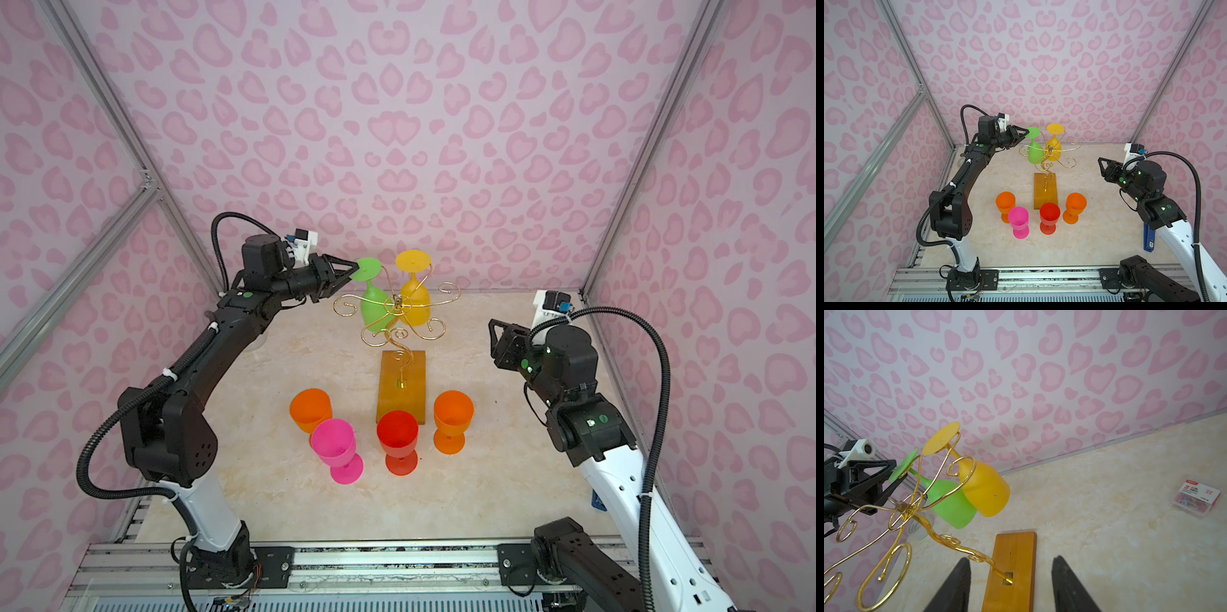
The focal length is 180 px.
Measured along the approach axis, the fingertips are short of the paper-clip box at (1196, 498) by 0.21 meters.
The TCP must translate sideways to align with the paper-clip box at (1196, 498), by 0.36 meters to the right.
